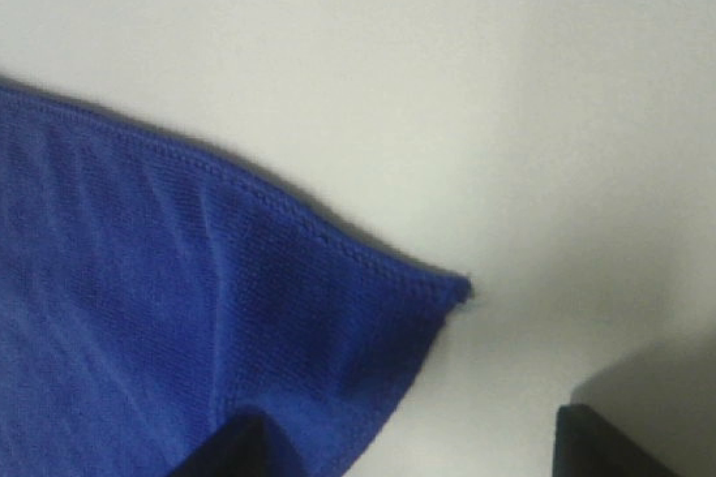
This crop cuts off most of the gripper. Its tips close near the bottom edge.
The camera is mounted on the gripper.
offset from gripper axis to the royal-blue towel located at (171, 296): left: 6.1 cm; up: 0.7 cm
the royal-blue towel depth along approach from the jaw tips: 6.3 cm
